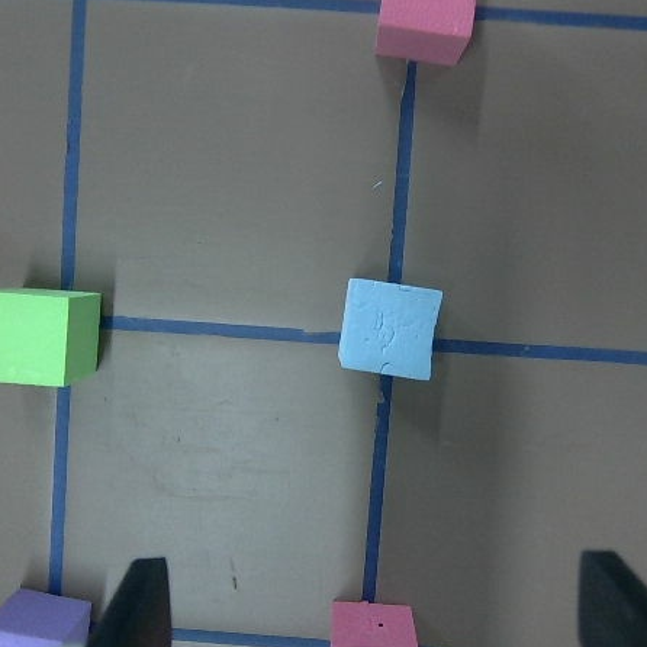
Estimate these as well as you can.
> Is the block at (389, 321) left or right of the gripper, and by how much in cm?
Right 3.2 cm
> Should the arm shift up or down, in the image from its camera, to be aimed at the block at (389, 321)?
Up
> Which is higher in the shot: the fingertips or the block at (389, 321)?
The block at (389, 321)
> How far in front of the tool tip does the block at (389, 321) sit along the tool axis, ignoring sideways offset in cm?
28.1 cm
